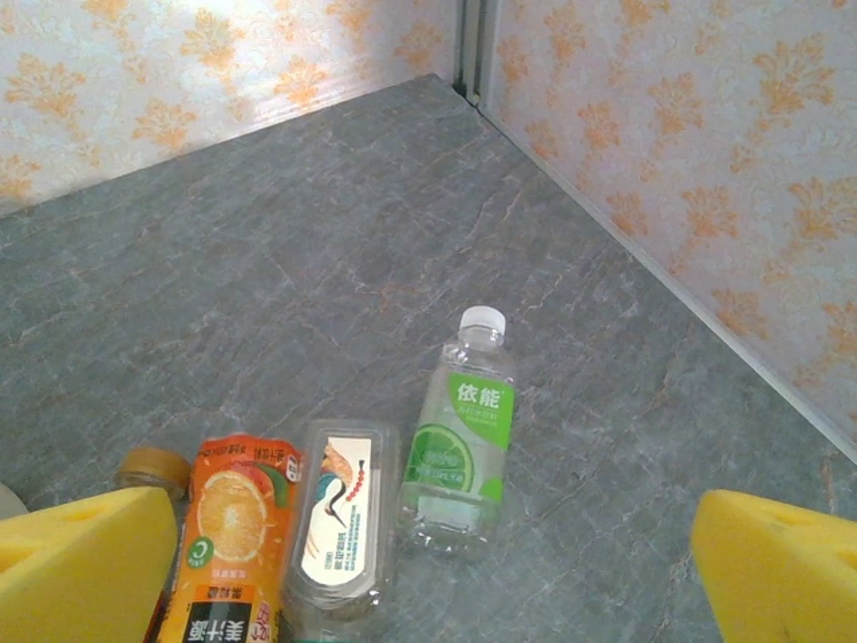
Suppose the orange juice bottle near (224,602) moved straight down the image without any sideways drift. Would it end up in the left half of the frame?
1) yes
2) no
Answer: 1
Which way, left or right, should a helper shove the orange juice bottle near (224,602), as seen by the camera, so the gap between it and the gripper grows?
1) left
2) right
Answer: 1
